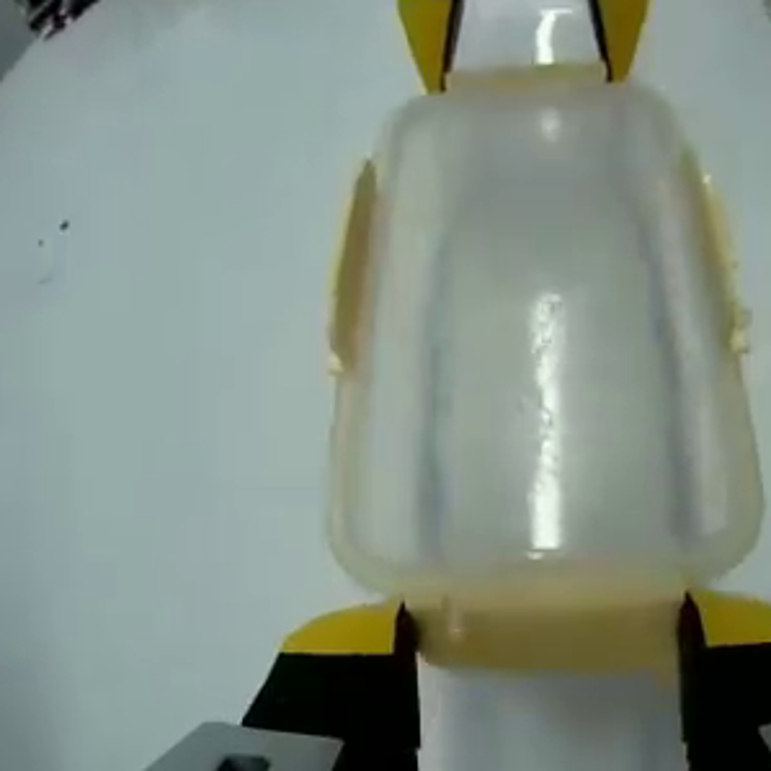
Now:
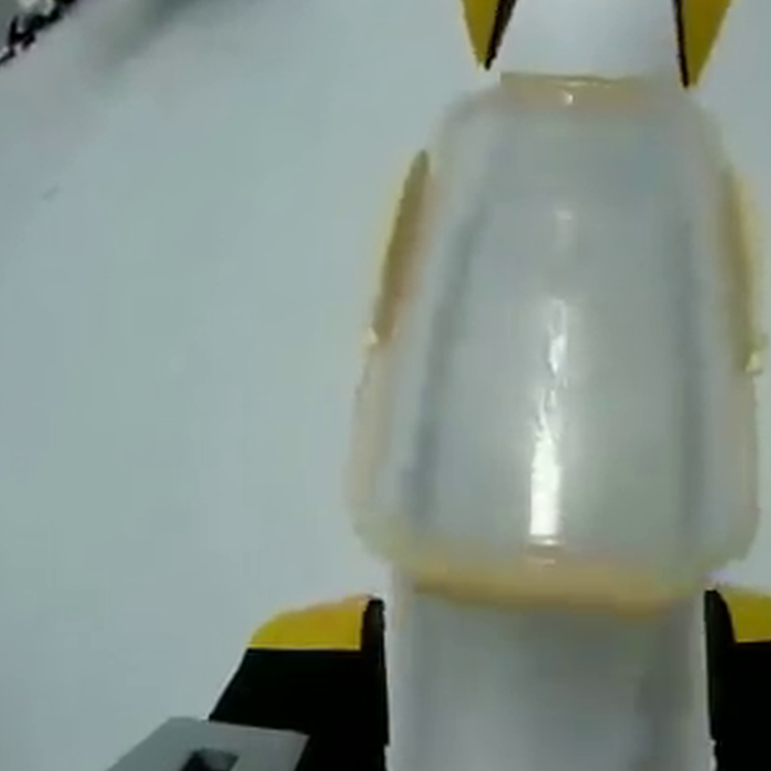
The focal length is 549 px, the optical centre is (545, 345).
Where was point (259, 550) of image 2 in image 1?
[336, 179]
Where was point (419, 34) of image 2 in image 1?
out of view
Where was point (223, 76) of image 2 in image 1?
out of view
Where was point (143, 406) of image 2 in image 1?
[249, 139]
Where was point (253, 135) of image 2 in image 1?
[317, 11]
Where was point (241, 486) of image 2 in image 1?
[325, 153]
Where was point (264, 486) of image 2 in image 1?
[342, 149]
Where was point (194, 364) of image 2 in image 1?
[290, 111]
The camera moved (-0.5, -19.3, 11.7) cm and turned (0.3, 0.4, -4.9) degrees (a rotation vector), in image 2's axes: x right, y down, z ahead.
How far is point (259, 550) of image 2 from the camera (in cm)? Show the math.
In image 1: (336, 179)
Lens distortion: too large to triangulate
Estimated depth ~ 18.9 cm
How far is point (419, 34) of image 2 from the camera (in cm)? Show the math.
In image 1: out of view, so can't triangulate
Estimated depth ~ 33.2 cm
